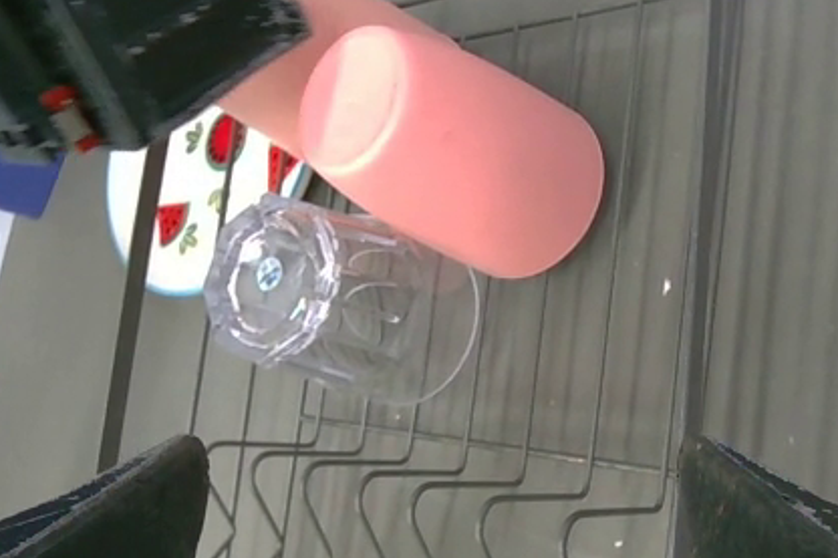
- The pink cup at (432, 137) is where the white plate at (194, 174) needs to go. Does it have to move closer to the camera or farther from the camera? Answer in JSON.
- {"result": "closer"}
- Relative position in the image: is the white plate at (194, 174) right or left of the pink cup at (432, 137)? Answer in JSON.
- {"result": "left"}
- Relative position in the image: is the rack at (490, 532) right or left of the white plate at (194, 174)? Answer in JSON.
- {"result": "right"}
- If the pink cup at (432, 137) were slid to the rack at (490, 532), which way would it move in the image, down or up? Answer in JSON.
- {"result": "down"}
